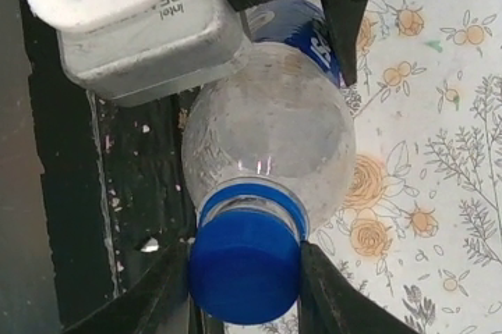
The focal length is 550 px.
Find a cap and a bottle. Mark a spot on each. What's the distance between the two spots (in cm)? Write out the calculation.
Cap: at (246, 251), depth: about 13.0 cm
Bottle: at (268, 139), depth: about 17.6 cm
Offset across the image: about 3.1 cm
Depth offset = 17.6 - 13.0 = 4.6 cm
Total distance = sqrt(offset across the image^2 + depth offset^2) = sqrt(3.1^2 + 4.6^2) = 5.5 cm
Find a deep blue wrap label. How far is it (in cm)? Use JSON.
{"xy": [289, 21], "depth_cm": 24.6}
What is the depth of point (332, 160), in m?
0.180
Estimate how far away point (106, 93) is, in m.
0.134
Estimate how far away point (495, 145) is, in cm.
37.1
